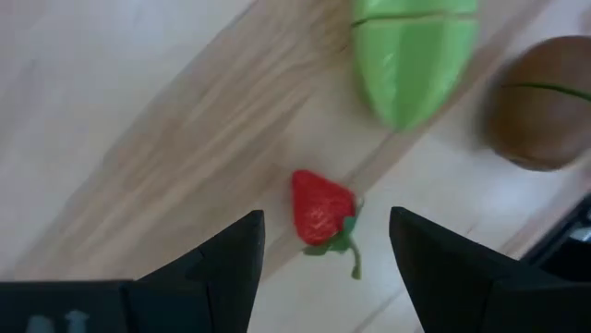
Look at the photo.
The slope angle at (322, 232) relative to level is 16°.
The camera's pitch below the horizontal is 70°.
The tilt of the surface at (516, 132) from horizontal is 84°.
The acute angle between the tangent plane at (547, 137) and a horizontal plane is 46°.
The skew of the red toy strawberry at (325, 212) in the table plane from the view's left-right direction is 67°.
